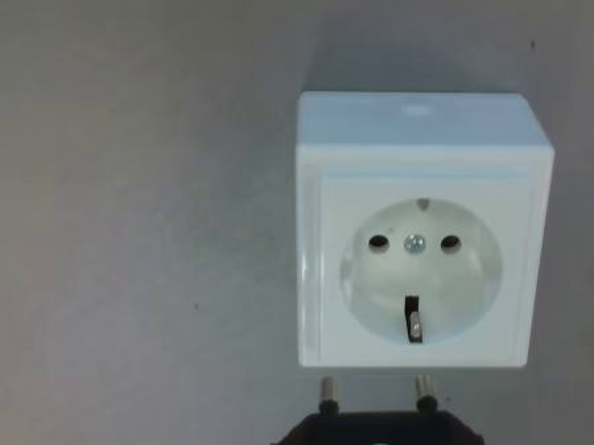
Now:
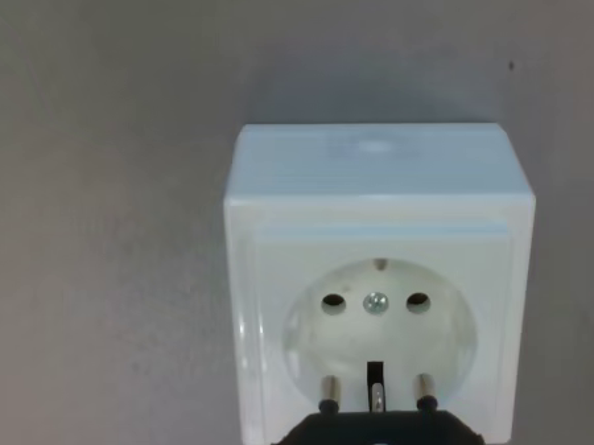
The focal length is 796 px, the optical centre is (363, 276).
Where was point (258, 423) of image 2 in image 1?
[314, 346]
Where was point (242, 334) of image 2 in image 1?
[304, 264]
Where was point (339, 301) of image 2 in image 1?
[384, 242]
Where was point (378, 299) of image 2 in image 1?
[416, 240]
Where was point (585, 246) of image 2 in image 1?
[593, 206]
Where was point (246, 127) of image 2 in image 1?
[306, 93]
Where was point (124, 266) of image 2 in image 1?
[190, 215]
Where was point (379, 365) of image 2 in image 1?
[415, 299]
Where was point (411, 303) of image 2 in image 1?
[444, 245]
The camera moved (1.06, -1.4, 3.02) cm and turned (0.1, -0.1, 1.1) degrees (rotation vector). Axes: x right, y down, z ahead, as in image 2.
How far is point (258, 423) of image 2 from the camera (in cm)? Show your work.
Same point in image 1: (314, 346)
Lens distortion: small
With the camera's turn undone = (314, 346) rotated by (-0.1, 0.1, -1.1) degrees = (317, 348)
Disparity in y = 348 - 423 = -75 px
Pixels from centre = 348 - 276 = 72 px
Depth = (focal length * move down - pixels from centre * move ahead) / disparity = (796 * (-1.4) - 72 * 3.02) / (-75) = (-1114.4 - 217.44) / (-75) = -1331.84 / (-75) = 17.8 cm
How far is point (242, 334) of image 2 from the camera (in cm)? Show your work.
Same point in image 1: (304, 264)
Lens distortion: small
With the camera's turn undone = (304, 264) rotated by (-0.1, 0.1, -1.1) degrees = (305, 267)
Disparity in y = 267 - 334 = -67 px
Pixels from centre = 267 - 276 = -9 px
Depth = (focal length * move down - pixels from centre * move ahead) / disparity = (796 * (-1.4) - (-9) * 3.02) / (-67) = (-1114.4 - (-27.18)) / (-67) = -1087.22 / (-67) = 16.2 cm
